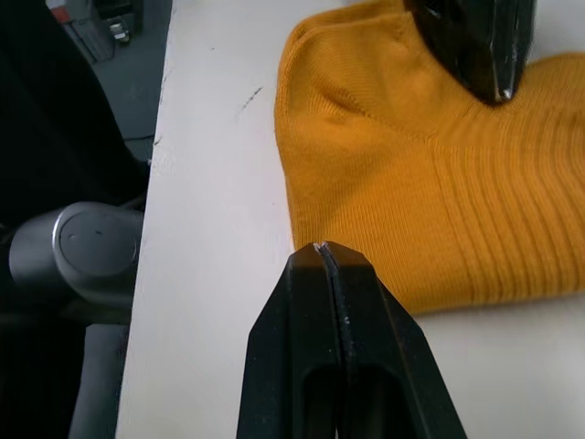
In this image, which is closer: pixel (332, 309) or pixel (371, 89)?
Between pixel (332, 309) and pixel (371, 89), the lens is nearest to pixel (332, 309).
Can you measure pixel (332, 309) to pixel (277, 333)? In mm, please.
The vector from pixel (332, 309) to pixel (277, 333) has a length of 11 millimeters.
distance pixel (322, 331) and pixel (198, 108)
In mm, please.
A straight line from pixel (322, 331) to pixel (198, 108) would be 124 millimeters long.
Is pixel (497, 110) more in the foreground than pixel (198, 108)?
yes
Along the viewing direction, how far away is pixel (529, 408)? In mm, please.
Pixel (529, 408) is at a depth of 84 millimeters.
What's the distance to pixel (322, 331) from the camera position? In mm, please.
From where the picture was taken, pixel (322, 331) is about 61 millimeters away.
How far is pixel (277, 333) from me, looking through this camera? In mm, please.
Pixel (277, 333) appears at a camera distance of 64 millimeters.
